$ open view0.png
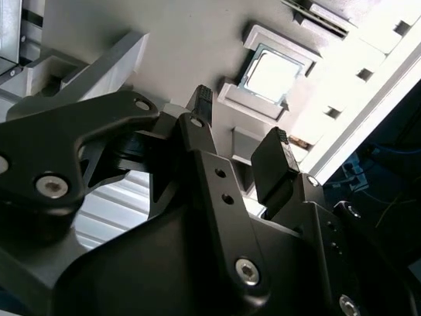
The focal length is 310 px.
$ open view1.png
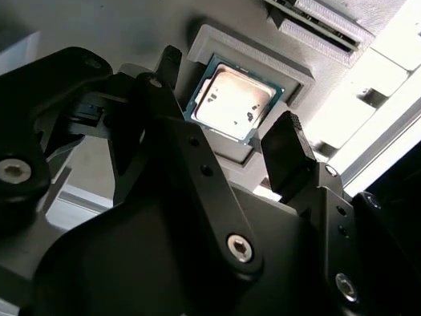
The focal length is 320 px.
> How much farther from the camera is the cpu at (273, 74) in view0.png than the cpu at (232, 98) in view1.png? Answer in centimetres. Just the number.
8.1
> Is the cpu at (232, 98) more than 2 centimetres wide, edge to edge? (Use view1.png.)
yes
